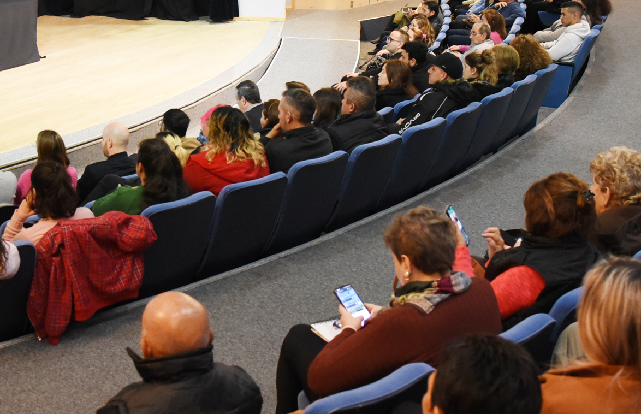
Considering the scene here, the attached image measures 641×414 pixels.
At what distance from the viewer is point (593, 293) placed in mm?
1919

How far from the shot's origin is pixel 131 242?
3.60 metres

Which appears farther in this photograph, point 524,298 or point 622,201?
point 622,201

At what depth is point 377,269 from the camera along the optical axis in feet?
14.1

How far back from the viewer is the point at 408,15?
354 inches

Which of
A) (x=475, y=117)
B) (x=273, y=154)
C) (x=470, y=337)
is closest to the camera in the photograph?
(x=470, y=337)

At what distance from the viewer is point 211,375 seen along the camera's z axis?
2208 mm

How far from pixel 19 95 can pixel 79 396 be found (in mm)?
5845

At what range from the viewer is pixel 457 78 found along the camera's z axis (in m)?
6.17

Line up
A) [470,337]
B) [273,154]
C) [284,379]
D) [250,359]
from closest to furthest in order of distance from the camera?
[470,337]
[284,379]
[250,359]
[273,154]

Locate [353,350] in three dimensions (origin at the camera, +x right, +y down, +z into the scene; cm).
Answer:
(9, 40, 251)

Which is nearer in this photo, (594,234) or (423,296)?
(423,296)

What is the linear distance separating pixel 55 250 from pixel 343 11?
1088 cm

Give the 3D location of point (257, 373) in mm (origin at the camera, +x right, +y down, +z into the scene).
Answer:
(-243, 637, 3399)

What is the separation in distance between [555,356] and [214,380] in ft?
3.36

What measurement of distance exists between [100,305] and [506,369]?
97.4 inches

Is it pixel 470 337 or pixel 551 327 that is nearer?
pixel 470 337

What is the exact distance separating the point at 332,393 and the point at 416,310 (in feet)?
1.17

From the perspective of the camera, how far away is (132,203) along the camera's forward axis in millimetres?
3959

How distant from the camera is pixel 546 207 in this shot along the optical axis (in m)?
2.98

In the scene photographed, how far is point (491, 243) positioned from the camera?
3.53m

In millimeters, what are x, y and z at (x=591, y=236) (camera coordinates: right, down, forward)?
(942, 99, 3150)

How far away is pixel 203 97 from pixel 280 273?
15.5 ft
